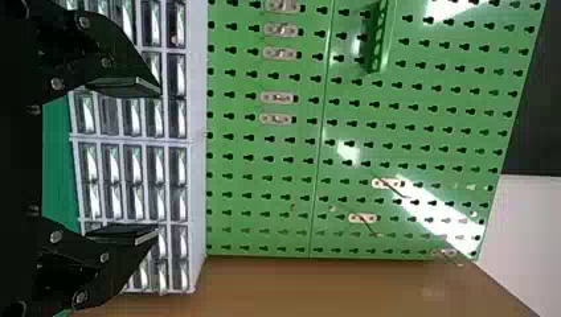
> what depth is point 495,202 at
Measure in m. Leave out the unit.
1.012
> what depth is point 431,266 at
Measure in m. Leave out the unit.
0.917
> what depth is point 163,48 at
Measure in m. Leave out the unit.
0.544
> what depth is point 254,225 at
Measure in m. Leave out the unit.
0.853
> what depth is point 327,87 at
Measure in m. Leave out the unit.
0.758
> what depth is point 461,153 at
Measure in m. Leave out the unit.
0.821
